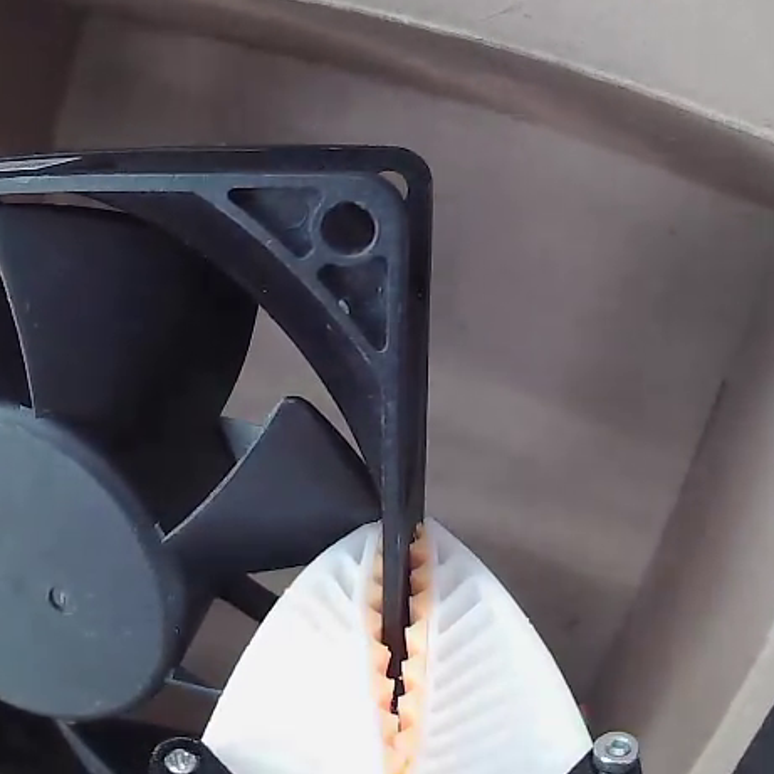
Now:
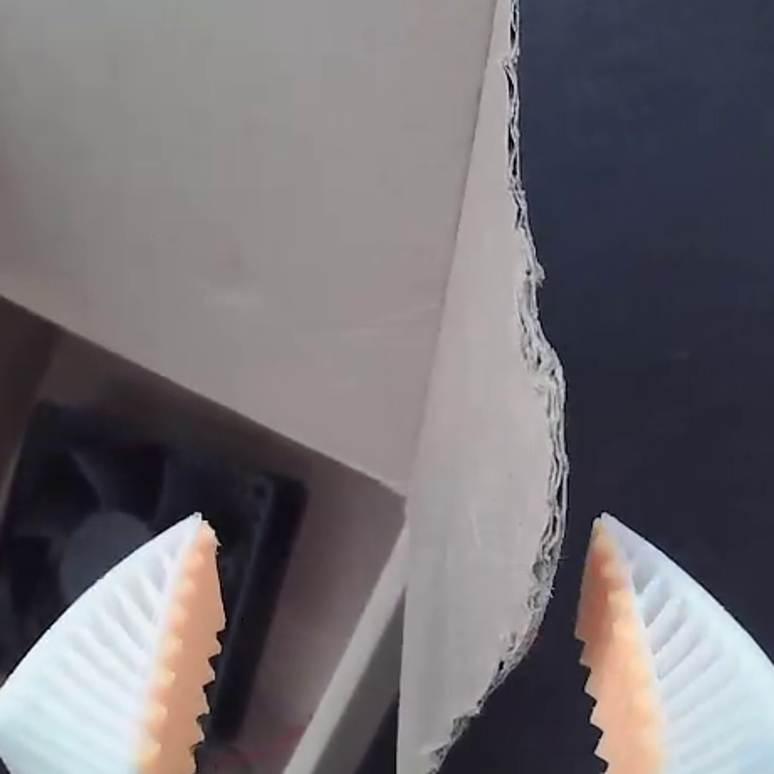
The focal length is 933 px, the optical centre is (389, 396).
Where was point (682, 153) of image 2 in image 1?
out of view
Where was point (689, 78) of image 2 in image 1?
out of view
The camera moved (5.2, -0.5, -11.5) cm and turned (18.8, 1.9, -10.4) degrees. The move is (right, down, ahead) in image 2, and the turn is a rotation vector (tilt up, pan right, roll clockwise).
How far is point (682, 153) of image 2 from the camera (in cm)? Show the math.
Match in image 1: out of view, so can't triangulate
Depth by eye ≈ 29.2 cm
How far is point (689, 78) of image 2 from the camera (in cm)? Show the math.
Match in image 1: out of view, so can't triangulate
Depth by eye ≈ 29.6 cm
